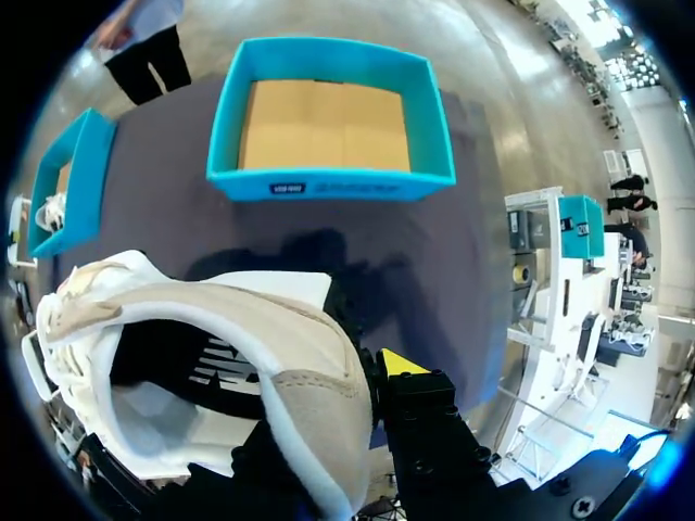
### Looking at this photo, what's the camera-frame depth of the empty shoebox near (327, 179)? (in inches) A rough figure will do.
12 in

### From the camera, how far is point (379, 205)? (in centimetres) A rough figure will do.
44 cm

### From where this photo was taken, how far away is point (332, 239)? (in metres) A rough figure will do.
0.42 m

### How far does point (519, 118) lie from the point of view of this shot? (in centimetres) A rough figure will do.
171 cm

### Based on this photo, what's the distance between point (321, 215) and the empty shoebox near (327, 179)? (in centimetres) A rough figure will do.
12 cm

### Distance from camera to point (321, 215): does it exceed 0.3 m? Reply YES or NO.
YES

